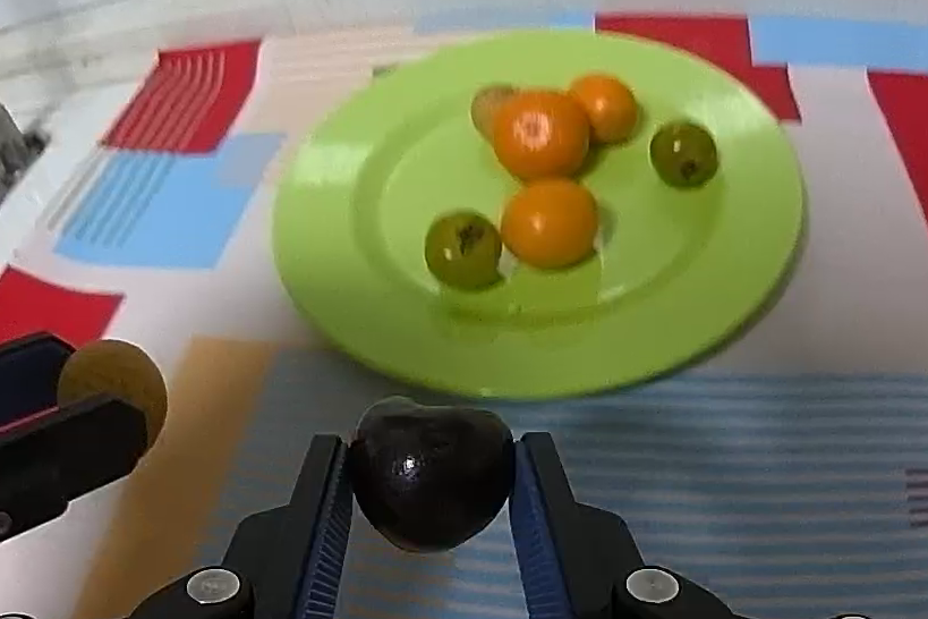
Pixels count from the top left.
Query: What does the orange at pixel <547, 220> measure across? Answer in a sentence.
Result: Edge to edge, the orange at pixel <547, 220> spans 3.5 cm.
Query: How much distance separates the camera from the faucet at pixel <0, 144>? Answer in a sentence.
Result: As far as I can tell, the faucet at pixel <0, 144> is 42.7 cm from the camera.
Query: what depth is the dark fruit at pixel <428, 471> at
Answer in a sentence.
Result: The dark fruit at pixel <428, 471> lies at roughly 10.9 cm from the camera.
